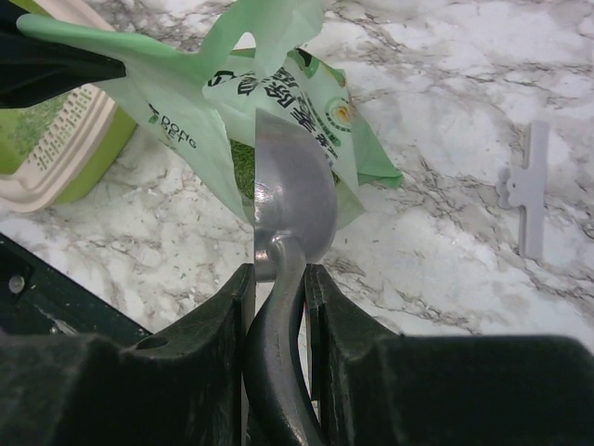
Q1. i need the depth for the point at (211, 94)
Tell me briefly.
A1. Maybe 0.240 m.

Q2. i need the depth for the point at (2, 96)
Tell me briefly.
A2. Maybe 0.232 m.

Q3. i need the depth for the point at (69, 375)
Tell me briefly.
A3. Maybe 0.032 m.

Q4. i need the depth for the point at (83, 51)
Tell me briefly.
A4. Maybe 0.229 m.

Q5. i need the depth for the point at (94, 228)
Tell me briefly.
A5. Maybe 0.549 m.

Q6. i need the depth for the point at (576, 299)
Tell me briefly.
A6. Maybe 0.380 m.

